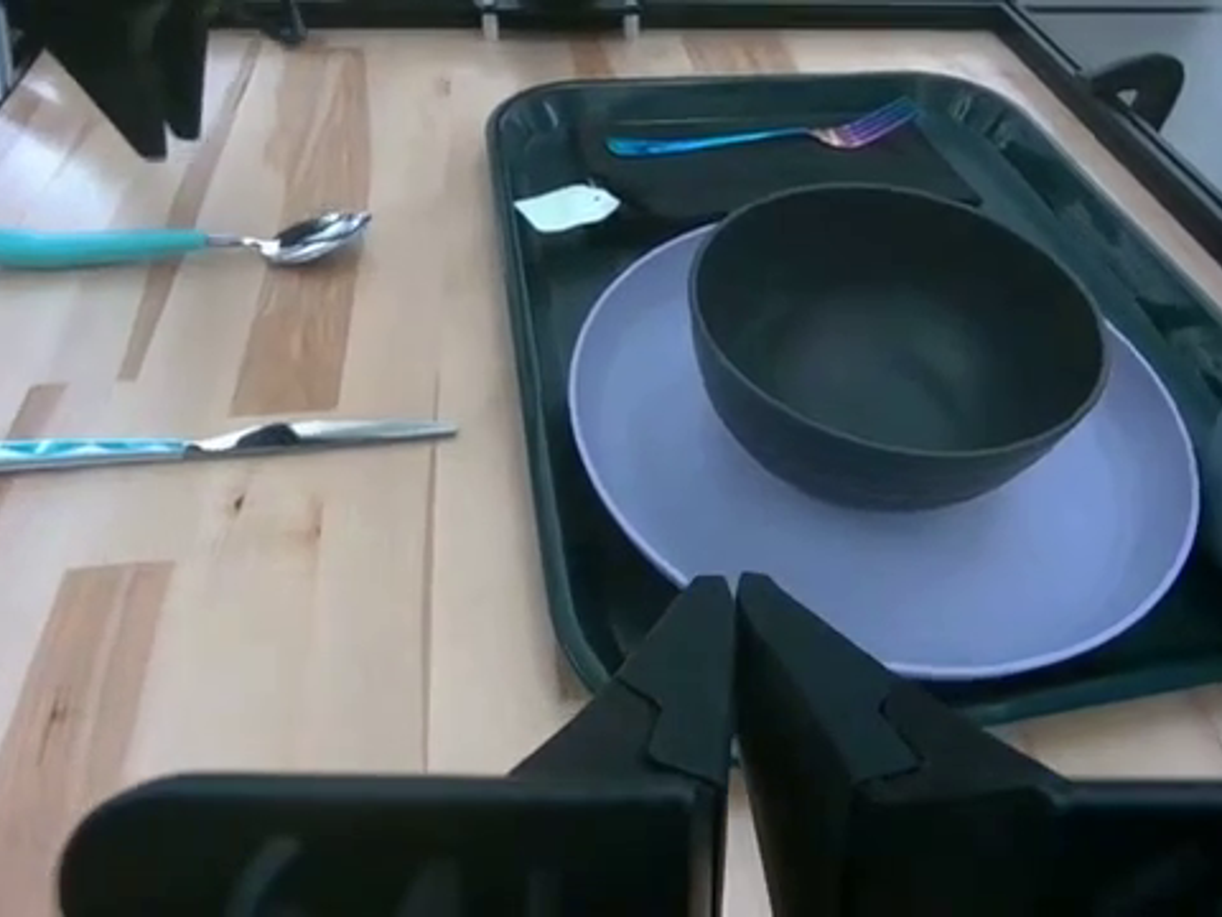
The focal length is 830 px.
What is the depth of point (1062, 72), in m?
0.607
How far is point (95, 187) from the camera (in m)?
0.464
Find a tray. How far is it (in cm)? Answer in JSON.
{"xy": [1215, 635], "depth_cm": 30.5}
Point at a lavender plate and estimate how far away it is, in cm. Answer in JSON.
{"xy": [983, 587], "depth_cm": 30.6}
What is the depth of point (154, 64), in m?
0.348
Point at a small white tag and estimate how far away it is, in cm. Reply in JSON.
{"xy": [576, 205], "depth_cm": 44.4}
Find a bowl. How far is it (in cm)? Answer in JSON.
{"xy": [897, 340], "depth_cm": 35.3}
